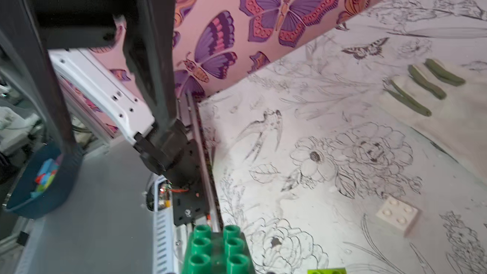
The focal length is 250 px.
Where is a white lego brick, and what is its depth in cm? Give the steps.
Pixel: (396, 212)
Endpoints: (391, 225), (404, 202)
Size in pixels = √((404 − 391)² + (225 − 202)²) = 26 px
Physical size ≈ 3.3 cm
Distance from the camera = focal length × physical size / size in pixels = 250 × 3.3 / 26 = 31.7 cm
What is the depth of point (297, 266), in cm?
33.4
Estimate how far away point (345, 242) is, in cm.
32.5
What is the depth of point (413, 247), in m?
0.29
